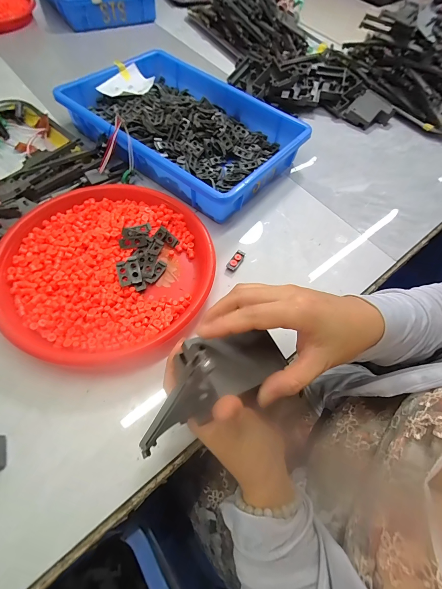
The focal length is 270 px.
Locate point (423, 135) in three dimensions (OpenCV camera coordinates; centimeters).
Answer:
(44.2, -34.8, 58.4)

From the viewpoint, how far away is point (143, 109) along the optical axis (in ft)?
1.582

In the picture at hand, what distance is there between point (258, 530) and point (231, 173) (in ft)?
1.516

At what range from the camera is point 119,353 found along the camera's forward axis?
28.0cm

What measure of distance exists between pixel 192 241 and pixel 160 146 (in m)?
0.184

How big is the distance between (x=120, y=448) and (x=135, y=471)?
0.026m

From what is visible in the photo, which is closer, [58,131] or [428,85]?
[58,131]

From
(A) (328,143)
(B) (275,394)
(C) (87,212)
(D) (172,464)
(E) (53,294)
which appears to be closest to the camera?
(B) (275,394)

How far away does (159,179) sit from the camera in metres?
0.436

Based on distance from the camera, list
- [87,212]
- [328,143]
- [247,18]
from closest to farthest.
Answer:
[87,212], [328,143], [247,18]

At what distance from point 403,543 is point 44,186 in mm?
534

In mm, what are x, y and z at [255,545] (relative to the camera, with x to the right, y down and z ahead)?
(26, 190, 199)

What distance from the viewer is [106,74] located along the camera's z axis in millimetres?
502

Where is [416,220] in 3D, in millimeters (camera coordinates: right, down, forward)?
(339, -128, 461)

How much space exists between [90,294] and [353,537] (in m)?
0.342

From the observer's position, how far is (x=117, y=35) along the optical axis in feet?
2.306

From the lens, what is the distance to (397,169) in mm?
539

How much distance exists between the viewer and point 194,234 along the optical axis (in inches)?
14.96

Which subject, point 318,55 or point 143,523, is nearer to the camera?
point 143,523

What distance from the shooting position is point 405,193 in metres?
0.493

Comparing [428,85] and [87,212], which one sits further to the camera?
[428,85]

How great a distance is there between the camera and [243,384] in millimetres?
196

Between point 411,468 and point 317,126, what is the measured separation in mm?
625
